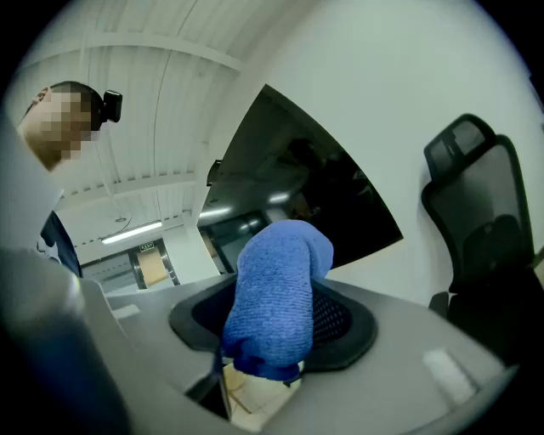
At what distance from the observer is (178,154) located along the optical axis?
155.5 centimetres

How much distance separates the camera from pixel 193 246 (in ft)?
9.358

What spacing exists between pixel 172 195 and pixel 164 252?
162.3cm

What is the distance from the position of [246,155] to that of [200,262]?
3.220 m

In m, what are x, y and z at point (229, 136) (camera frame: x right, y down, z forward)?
(-0.478, -0.872, 1.277)

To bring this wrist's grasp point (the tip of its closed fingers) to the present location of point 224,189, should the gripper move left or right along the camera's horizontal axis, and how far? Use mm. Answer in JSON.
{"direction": "left", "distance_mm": 265}

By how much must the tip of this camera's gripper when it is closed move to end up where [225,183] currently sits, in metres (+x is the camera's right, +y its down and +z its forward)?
(-0.253, -0.219, 0.573)

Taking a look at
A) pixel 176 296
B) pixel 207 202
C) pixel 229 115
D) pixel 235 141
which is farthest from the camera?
pixel 229 115

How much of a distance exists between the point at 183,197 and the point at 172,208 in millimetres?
435

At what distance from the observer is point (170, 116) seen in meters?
1.030

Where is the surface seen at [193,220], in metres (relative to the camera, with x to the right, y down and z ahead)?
(-2.010, 0.172, 2.958)

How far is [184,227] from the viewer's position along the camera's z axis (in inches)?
118.25

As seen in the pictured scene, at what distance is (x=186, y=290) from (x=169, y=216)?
359.2 centimetres

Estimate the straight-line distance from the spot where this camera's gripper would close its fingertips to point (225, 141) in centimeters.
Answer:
164.1

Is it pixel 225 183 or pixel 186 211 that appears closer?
pixel 225 183

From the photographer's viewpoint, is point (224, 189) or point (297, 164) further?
point (224, 189)

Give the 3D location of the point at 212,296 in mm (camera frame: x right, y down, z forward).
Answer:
(-37, 52, 67)

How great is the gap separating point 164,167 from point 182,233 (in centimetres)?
193.7

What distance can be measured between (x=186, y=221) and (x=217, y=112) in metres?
2.599

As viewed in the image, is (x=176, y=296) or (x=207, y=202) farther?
(x=207, y=202)

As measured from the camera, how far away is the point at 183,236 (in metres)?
2.890

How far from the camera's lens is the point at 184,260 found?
2.647 m

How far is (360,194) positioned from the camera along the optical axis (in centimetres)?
30.4

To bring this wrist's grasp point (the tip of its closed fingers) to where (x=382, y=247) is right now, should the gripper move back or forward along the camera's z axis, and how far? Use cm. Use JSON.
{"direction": "forward", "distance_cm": 18.3}

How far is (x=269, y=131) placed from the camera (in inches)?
16.99

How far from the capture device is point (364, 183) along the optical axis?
293 mm

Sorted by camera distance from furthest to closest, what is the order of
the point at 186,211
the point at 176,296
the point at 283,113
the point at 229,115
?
the point at 186,211, the point at 229,115, the point at 283,113, the point at 176,296
